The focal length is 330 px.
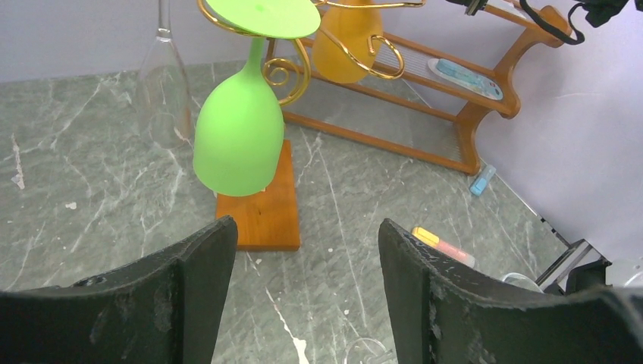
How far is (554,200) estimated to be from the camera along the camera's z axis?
721mm

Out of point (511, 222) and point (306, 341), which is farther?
point (511, 222)

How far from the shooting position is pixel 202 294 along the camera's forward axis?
0.343 feet

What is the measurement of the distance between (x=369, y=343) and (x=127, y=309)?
430 millimetres

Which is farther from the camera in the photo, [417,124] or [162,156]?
[417,124]

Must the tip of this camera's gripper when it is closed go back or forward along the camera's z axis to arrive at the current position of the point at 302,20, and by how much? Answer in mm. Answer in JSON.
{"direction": "forward", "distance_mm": 61}

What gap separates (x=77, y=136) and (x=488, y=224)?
2.419 feet

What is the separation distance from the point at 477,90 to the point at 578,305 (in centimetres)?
68.3

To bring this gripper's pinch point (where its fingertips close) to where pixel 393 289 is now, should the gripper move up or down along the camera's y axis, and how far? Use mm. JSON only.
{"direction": "down", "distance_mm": 21}

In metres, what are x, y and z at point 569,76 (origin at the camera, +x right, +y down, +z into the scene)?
(0.484, -0.209, 0.630)

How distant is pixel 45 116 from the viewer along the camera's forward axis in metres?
0.501

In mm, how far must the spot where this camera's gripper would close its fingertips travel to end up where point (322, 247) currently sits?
364

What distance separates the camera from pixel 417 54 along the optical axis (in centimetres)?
65.9

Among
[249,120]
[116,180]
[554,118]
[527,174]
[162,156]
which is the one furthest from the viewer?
[527,174]

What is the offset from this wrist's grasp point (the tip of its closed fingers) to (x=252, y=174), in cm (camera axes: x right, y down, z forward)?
(-5.4, -2.6, 14.2)

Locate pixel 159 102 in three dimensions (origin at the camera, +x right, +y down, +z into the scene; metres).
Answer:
(-0.273, -0.138, 0.550)

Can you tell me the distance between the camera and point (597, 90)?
60.2 cm

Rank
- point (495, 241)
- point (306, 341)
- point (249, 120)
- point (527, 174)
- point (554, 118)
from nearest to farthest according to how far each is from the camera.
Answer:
point (249, 120) → point (306, 341) → point (495, 241) → point (554, 118) → point (527, 174)

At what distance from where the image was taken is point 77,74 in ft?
1.868

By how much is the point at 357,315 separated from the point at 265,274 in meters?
0.140

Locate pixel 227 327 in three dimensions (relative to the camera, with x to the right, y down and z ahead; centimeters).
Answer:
(-11.4, 17.6, 39.8)

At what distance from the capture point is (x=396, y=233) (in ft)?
0.392

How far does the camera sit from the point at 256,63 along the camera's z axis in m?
0.239

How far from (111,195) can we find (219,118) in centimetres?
30.0

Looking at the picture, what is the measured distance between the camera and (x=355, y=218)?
55.7 cm

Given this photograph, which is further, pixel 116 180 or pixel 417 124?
pixel 417 124

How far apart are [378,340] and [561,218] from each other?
21.79 inches
